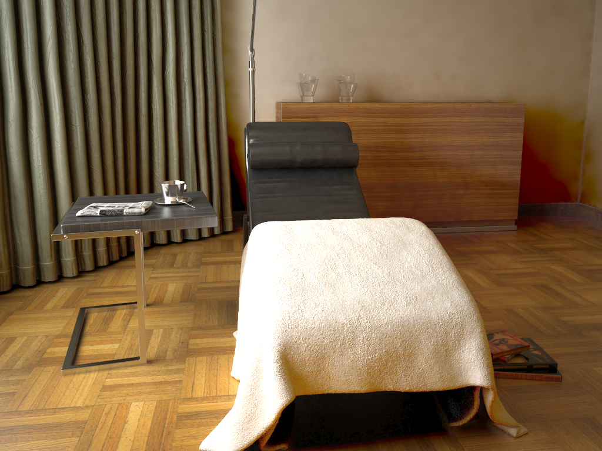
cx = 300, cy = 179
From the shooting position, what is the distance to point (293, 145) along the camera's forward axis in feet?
8.57

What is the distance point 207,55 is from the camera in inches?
131

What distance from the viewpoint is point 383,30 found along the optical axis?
377cm

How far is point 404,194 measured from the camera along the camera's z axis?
3.52 meters

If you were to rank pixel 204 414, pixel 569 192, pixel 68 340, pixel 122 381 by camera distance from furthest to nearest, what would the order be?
pixel 569 192, pixel 68 340, pixel 122 381, pixel 204 414

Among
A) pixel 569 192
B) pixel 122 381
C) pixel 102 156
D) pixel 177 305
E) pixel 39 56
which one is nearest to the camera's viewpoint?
pixel 122 381

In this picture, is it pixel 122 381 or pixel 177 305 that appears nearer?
pixel 122 381

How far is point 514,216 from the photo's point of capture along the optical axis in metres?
3.66

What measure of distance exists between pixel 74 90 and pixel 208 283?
46.7 inches

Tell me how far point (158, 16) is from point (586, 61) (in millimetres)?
3202

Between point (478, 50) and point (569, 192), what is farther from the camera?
point (569, 192)

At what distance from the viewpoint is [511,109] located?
3.53m

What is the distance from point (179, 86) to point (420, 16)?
182cm

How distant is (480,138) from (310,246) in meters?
2.31

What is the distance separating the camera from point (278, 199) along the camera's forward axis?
251 centimetres

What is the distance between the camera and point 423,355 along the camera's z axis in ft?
4.46

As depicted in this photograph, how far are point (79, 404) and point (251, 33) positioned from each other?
203 centimetres

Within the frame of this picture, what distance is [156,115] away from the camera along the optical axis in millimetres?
3126

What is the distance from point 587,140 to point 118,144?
3.49 m

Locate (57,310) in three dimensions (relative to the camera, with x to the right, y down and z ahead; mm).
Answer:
(-1075, 582, 2297)

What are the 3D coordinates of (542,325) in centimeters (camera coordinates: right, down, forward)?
(101, 61, 216)

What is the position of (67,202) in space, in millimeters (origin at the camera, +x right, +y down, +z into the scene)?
(-1174, 121, 2615)

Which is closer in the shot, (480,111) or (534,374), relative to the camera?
(534,374)
